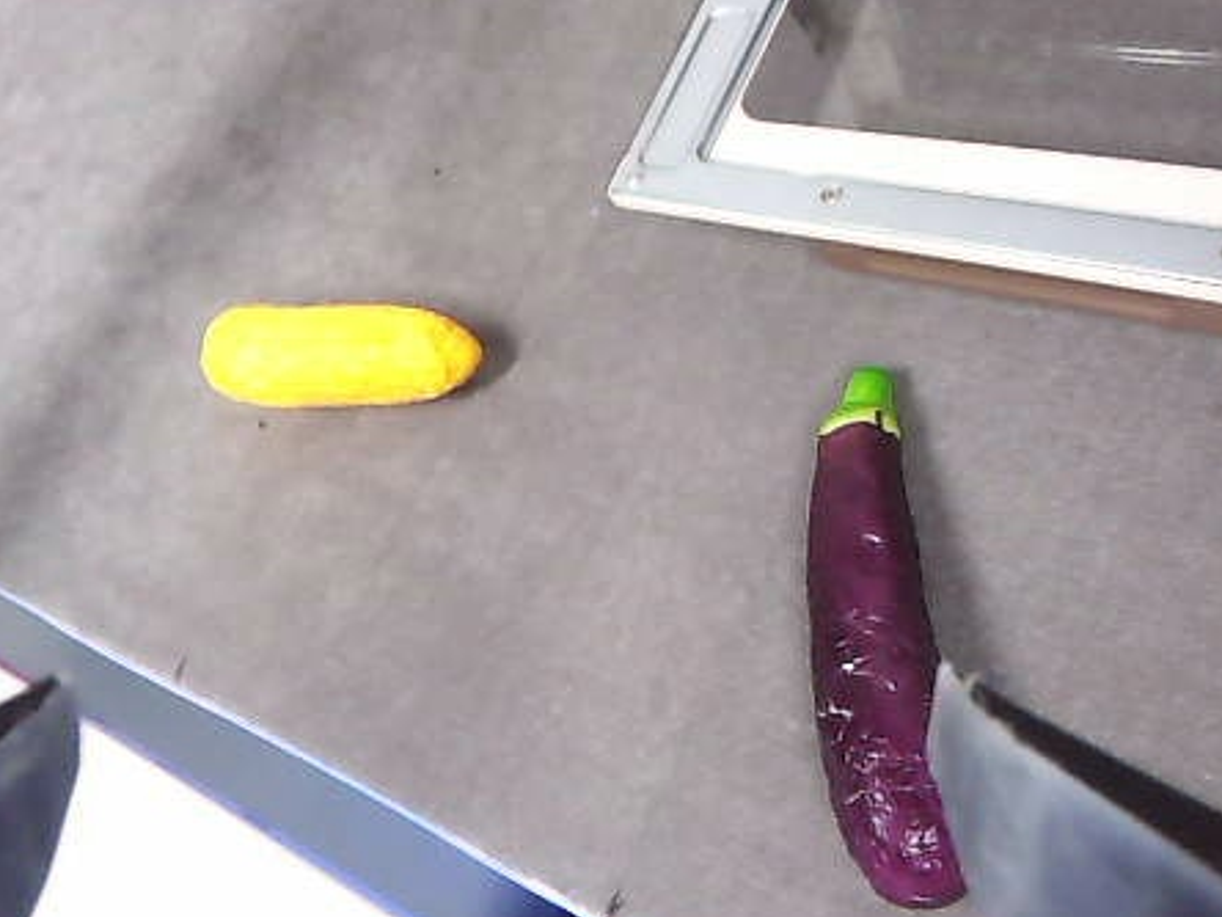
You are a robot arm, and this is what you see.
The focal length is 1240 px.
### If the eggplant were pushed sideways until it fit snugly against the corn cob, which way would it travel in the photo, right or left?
Left.

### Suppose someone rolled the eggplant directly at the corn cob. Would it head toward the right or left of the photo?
Left.

